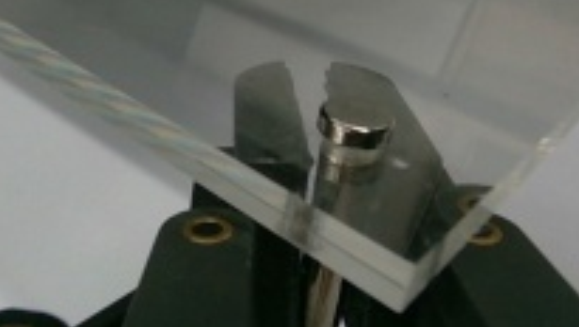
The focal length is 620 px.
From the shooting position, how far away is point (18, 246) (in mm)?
185

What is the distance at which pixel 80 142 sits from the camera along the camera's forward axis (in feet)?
0.684

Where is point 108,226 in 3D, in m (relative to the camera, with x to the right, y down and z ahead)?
(-0.055, 0.019, 0.186)

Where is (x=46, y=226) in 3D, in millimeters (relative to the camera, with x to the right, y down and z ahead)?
(-75, 19, 189)

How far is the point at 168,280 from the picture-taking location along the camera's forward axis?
0.211ft

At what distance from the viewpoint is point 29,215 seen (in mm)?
192

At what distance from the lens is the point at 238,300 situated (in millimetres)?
61

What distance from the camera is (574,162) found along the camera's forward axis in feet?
0.587

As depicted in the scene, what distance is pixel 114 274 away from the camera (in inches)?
6.90

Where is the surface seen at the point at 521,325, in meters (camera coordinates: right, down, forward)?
(0.021, 0.015, 0.060)

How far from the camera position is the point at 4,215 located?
0.193 metres

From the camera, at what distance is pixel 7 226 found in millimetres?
191
